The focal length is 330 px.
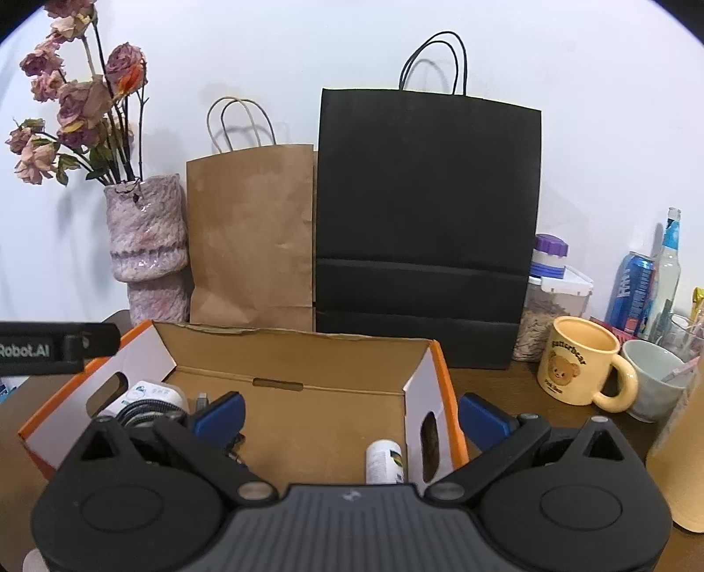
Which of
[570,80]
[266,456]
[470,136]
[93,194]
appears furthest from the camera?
[93,194]

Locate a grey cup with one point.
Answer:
(655, 378)

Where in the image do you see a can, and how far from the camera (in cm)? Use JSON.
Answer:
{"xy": [632, 290], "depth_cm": 40.0}

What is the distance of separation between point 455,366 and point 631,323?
353mm

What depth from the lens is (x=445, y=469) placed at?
191mm

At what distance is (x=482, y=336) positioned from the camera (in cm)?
38.5

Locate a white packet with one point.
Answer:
(149, 394)

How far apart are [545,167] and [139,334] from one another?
595mm

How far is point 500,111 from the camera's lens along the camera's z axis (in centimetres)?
28.0

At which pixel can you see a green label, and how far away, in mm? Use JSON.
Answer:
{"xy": [385, 460], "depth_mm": 230}

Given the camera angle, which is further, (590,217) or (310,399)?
(590,217)

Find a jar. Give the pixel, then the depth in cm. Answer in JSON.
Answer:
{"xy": [549, 308], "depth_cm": 36.9}

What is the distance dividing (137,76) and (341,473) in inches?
16.78

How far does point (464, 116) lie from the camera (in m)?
0.29

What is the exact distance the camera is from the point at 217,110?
40.5cm

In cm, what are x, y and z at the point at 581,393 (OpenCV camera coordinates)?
(26.8, 8.9, 30.9)

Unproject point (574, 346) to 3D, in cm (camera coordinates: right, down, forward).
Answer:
(24.6, 3.1, 30.3)

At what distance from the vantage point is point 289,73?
376 mm

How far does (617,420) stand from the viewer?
0.28m

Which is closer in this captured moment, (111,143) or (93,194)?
(111,143)

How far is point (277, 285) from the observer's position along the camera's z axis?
0.43 m

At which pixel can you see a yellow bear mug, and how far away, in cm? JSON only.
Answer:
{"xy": [580, 359], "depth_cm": 29.9}

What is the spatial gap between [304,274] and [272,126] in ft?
0.76
